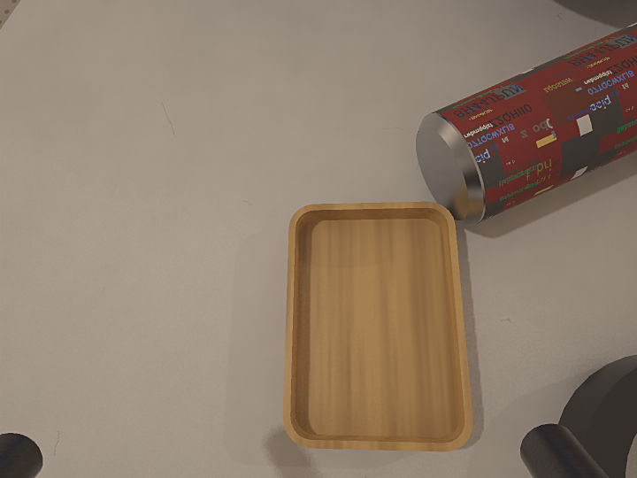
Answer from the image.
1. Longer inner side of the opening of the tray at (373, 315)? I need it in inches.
3.9
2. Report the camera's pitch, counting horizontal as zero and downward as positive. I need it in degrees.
72
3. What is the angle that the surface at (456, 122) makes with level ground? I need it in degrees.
20
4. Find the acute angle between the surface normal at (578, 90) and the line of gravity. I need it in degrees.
1
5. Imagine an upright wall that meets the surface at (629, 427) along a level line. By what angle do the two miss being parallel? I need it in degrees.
90
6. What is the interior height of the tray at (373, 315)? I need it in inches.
0.6
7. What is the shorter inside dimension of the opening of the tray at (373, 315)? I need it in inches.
2.7
